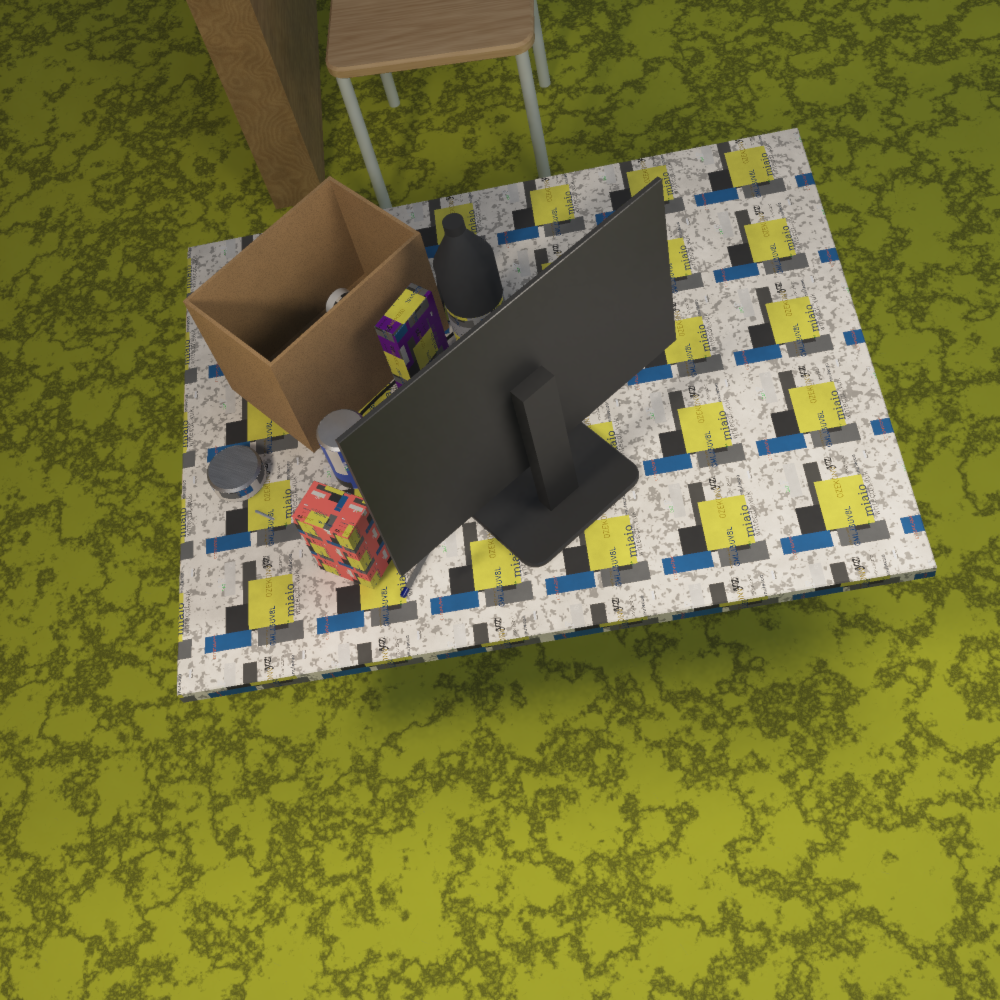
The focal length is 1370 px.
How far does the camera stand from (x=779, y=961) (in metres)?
2.22

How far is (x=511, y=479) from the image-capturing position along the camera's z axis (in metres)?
1.88

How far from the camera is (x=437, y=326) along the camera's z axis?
2.02 m

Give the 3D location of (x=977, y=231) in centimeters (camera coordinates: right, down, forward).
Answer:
(102.0, -57.4, 292.7)

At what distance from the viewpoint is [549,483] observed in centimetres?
190.5

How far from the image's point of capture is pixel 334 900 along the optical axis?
239.7 centimetres

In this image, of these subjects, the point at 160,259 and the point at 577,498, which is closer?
the point at 577,498

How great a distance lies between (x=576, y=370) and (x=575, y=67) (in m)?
1.81

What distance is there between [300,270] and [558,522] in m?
0.59

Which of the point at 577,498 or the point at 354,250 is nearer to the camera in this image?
the point at 577,498

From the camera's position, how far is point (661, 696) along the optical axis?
8.184ft

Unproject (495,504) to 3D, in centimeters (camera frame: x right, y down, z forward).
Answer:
(-0.7, 0.7, 197.9)

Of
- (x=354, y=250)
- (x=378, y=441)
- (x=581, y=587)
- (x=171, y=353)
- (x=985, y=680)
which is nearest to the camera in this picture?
(x=378, y=441)

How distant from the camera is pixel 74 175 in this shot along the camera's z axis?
11.444 feet

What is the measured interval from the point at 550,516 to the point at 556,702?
0.67 m

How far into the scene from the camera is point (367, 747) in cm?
253.7

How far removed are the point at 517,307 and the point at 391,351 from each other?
383 millimetres
